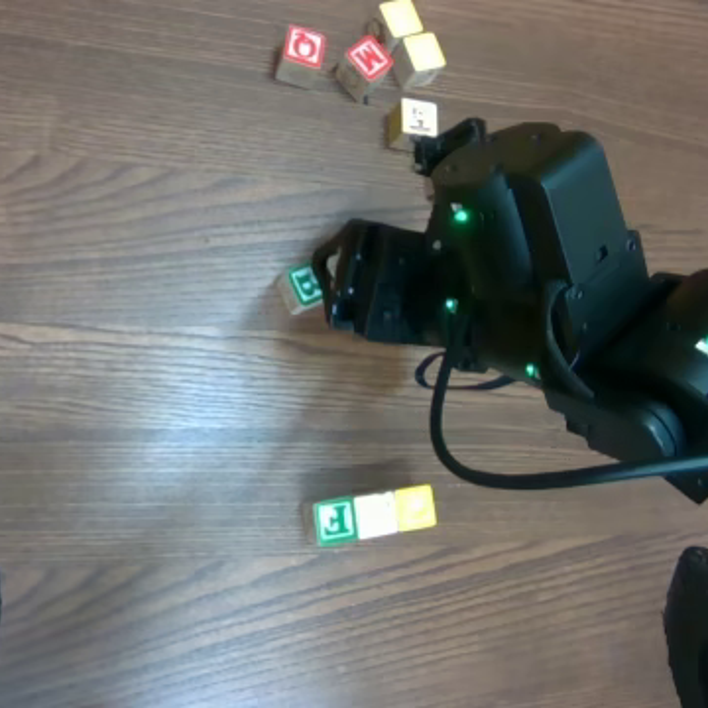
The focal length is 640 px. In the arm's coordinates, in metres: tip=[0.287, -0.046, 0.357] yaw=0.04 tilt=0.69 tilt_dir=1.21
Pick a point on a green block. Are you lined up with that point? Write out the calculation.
Green block: pixel (331, 512)
Where the gripper would land if lowered vertically: (157, 487)
Offset right in the image ≈ 0.115 m
Offset up in the image ≈ -0.017 m
Image right, in the arm's axes = (cos(yaw), sin(yaw)) = (cos(0.04), sin(0.04)) = (0.999, 0.040)
Image up, in the arm's axes = (-sin(yaw), cos(yaw)) = (-0.040, 0.999)
Move = offset right × image right + offset up × image up = 0.115 × (0.999, 0.040) + (-0.017) × (-0.040, 0.999) = (0.116, -0.012) m
Goal = tip + move = (0.287, -0.046) + (0.116, -0.012) = (0.403, -0.058) m
Length of the move = √(0.116² + (-0.012)²) = 0.117 m
Lined up (within 0.02 m)? 0.117 ≥ 0.02, so no
